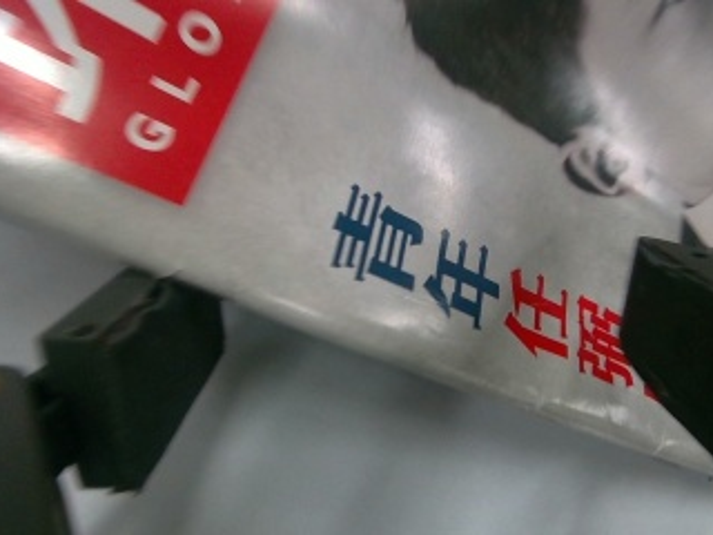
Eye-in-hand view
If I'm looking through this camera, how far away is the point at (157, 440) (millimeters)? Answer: It's 70 millimeters away.
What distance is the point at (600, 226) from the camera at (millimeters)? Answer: Close to 107 millimeters.
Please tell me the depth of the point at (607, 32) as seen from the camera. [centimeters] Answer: The camera is 11.2 centimeters from the point at (607, 32).
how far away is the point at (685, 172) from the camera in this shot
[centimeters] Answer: It's about 12.4 centimeters away.
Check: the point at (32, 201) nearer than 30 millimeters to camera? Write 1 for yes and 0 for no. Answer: 0
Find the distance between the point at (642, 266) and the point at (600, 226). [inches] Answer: approx 1.2 inches
